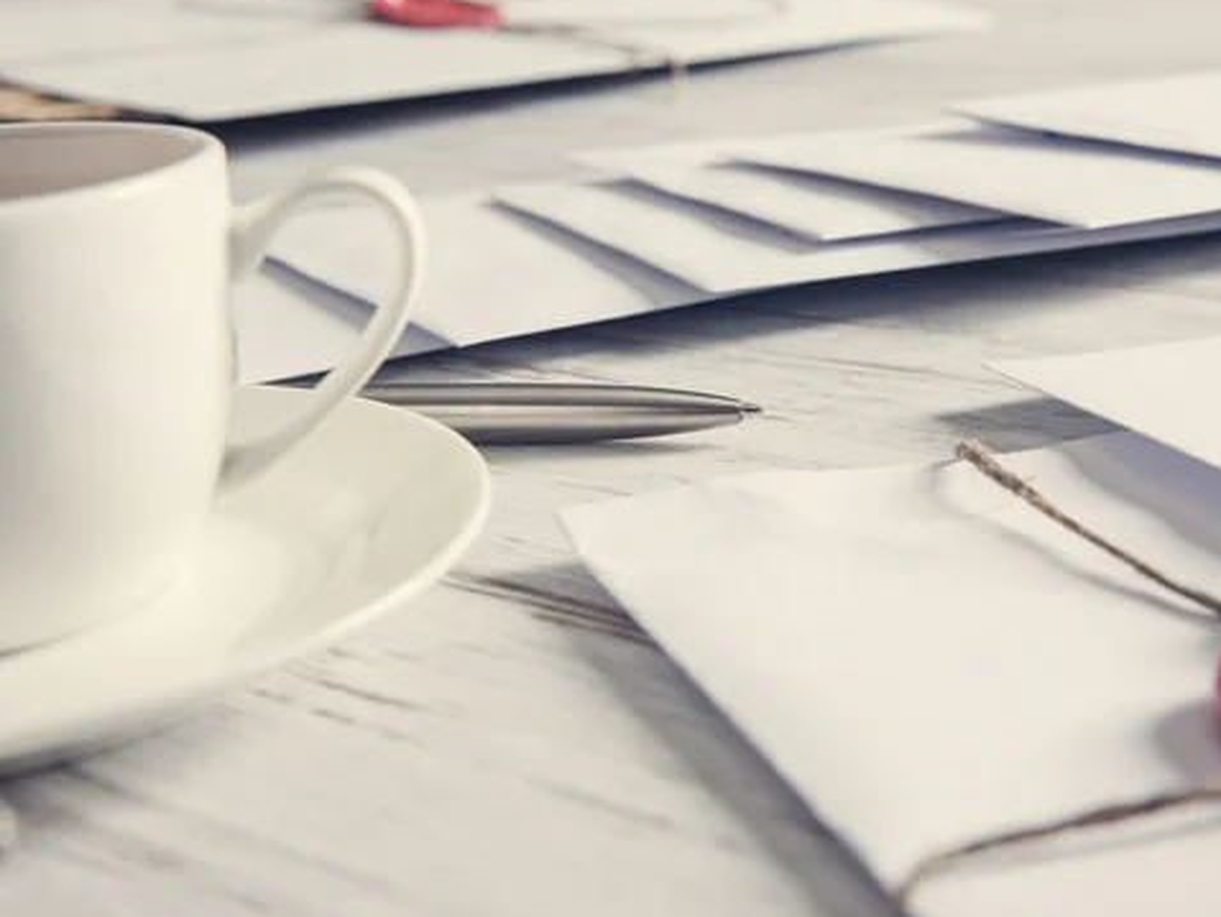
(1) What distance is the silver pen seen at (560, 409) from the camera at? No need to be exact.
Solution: Roughly 47 cm.
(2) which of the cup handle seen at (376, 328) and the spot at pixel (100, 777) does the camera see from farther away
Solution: The cup handle seen at (376, 328), it's more distant.
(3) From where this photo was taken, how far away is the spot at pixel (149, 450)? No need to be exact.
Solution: Maybe 41 cm.
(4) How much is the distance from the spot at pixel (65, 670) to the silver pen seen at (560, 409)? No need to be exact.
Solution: About 10 cm.
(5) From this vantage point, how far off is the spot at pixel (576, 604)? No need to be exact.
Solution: Approximately 41 cm.
